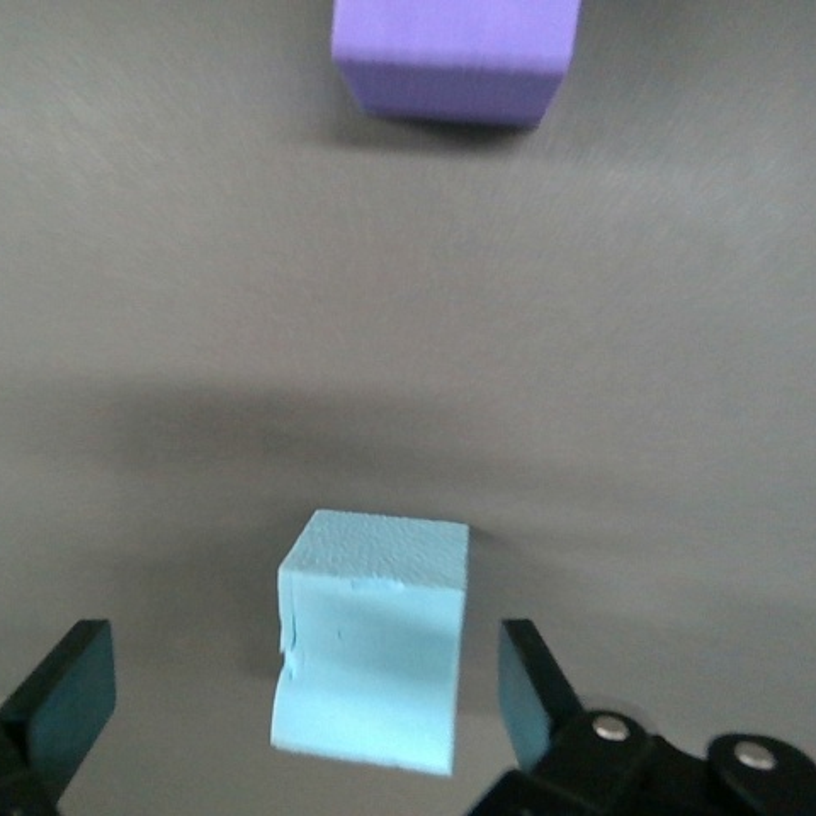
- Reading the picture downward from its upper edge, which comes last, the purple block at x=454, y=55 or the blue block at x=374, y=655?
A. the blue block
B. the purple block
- A
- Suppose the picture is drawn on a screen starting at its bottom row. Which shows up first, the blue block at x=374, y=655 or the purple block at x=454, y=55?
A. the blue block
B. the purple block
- A
